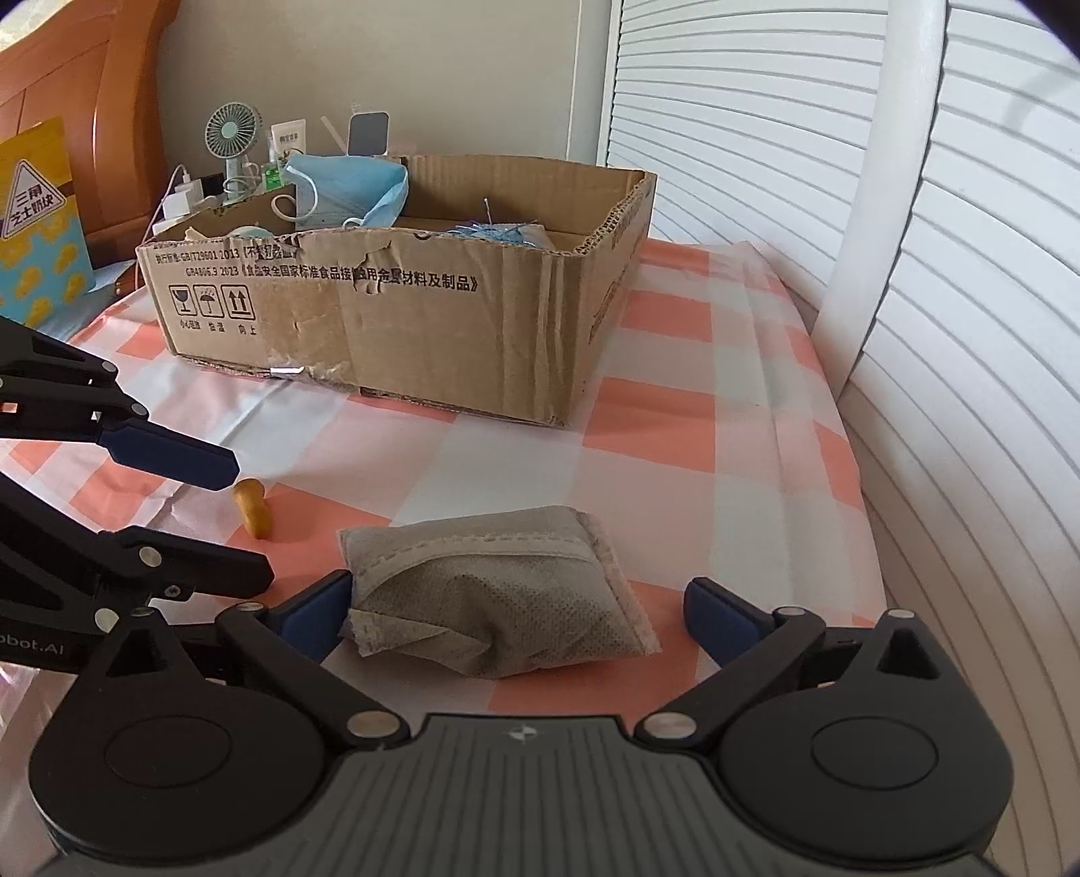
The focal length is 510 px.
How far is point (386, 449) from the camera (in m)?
0.205
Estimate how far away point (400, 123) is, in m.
0.811
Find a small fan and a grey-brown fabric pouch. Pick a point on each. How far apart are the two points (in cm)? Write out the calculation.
Small fan: at (234, 126), depth ~ 59.9 cm
Grey-brown fabric pouch: at (515, 591), depth ~ 11.7 cm
Gap in the image plane ~ 76.5 cm
Depth gap = 59.9 - 11.7 = 48.2 cm
Total distance = sqrt(gap in the image plane**2 + depth gap**2) = sqrt(76.5**2 + 48.2**2) = 90.4 cm
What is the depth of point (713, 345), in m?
0.274
